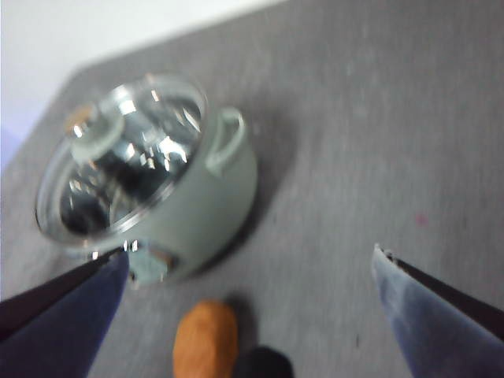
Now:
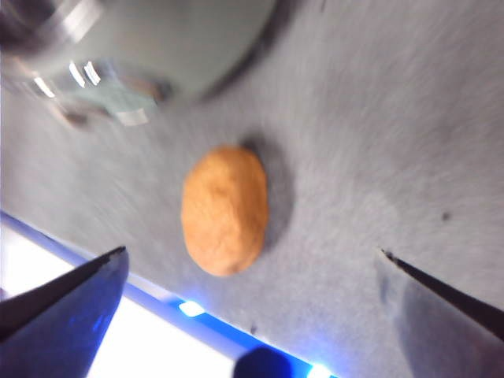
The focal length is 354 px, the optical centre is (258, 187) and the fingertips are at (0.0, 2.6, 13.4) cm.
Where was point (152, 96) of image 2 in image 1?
[166, 265]
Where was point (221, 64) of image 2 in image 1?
[210, 249]
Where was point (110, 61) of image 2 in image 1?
[148, 240]
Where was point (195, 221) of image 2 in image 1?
[183, 351]
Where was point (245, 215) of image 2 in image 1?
[220, 345]
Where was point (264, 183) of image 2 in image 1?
[237, 328]
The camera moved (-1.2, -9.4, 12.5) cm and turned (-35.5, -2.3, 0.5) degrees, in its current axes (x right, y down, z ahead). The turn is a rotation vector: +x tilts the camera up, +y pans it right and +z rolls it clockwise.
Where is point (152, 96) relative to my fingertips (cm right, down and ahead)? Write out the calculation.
Match in image 1: (166, 265)
Lens distortion: small
Without the rotation = (166, 265) rotated by (35.5, 2.3, -0.5) degrees = (176, 37)
Shift in y = 37 − 96 = -59 px
Pixels from centre = 37 − 187 = -150 px
Depth = (focal length × move down − pixels from centre × move ahead) / shift = (354 × (-9.4) − (-150) × 12.5) / (-59) = (-3327.6 − (-1875)) / (-59) = -1452.6 / (-59) = 24.6 cm
Right of the camera = (x − centre x) × depth / focal length = (152 − 258) × 24.6 / 354 = -7.4 cm
Down from the camera = (y − centre y) × depth / focal length = (96 − 187) × 24.6 / 354 = -6.3 cm
Offset = (right, down, depth) − fingertips = (-7.4, -6.3, 24.6) − (0.0, 2.6, 13.4) = (-7.4, -8.9, 11.2) cm
Between the fingers? no
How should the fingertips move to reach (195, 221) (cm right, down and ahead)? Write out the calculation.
Match in image 1: (183, 351)
Lens distortion: small
Without the rotation = (183, 351) rotated by (35.5, 2.3, -0.5) degrees = (204, 121)
Shift in y = 121 − 221 = -100 px
Pixels from centre = 121 − 187 = -66 px
Depth = (focal length × move down − pixels from centre × move ahead) / shift = (354 × (-9.4) − (-66) × 12.5) / (-100) = (-3327.6 − (-825)) / (-100) = -2502.6 / (-100) = 25.0 cm
Right of the camera = (x − centre x) × depth / focal length = (195 − 258) × 25.0 / 354 = -4.4 cm
Down from the camera = (y − centre y) × depth / focal length = (221 − 187) × 25.0 / 354 = 2.4 cm
Offset = (right, down, depth) − fingertips = (-4.4, 2.4, 25.0) − (0.0, 2.6, 13.4) = (-4.4, -0.2, 11.6) cm
Between the fingers? no
